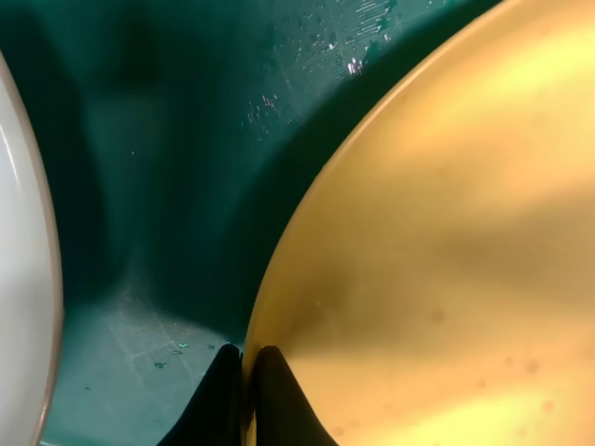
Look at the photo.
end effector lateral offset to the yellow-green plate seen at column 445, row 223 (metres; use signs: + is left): -0.046
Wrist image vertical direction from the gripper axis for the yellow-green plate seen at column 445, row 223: up
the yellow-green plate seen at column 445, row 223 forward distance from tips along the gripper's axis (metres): 0.012
